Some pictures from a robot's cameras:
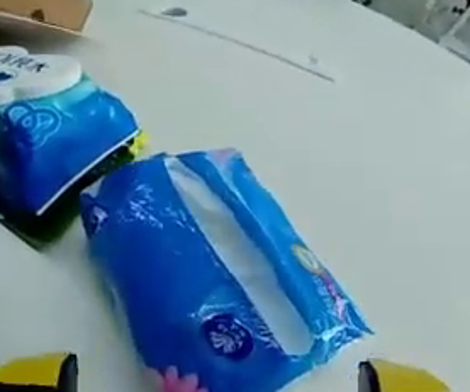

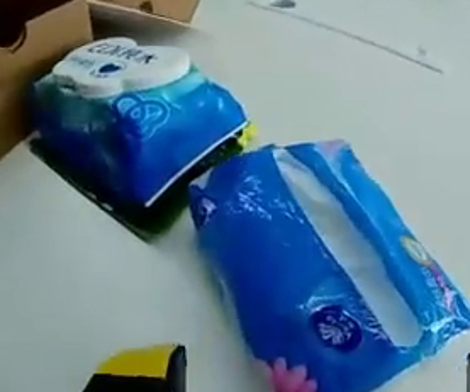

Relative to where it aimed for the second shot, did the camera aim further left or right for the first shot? right
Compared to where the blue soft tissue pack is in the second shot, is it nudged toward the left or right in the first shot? left
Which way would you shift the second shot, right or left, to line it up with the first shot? left
